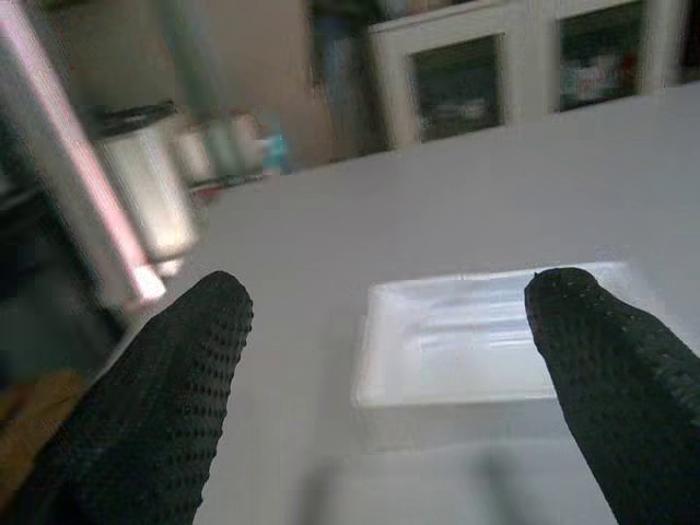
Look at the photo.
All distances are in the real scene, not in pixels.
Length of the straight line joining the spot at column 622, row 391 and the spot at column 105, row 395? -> Around 7.6cm.
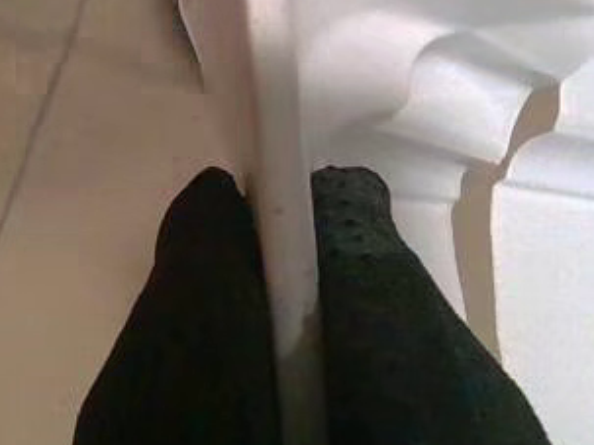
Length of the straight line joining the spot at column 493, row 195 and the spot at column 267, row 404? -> Around 9.9cm.
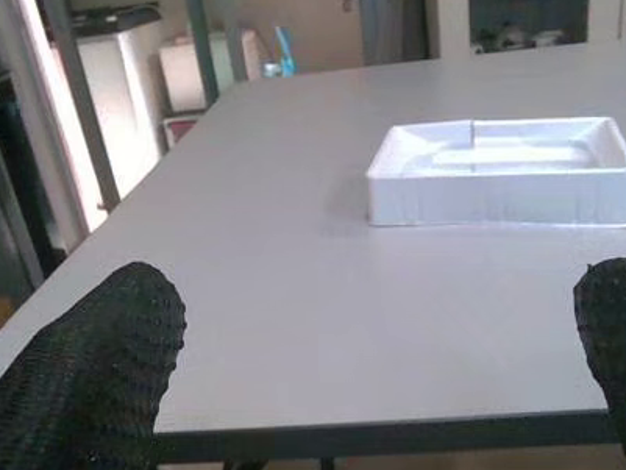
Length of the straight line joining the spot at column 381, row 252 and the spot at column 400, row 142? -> Around 12.5cm.
